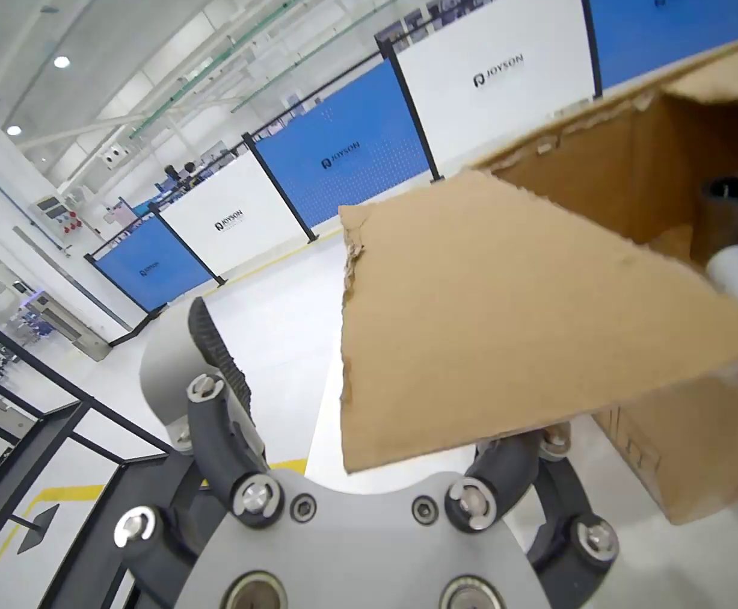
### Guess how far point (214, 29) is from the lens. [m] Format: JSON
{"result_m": 5.046}

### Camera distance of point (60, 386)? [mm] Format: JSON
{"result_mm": 708}

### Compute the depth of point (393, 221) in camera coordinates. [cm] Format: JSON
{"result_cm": 21.1}

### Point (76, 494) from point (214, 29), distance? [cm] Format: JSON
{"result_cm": 734.2}

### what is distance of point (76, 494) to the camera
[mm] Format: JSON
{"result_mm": 1615}

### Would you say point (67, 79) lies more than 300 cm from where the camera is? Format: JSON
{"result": true}

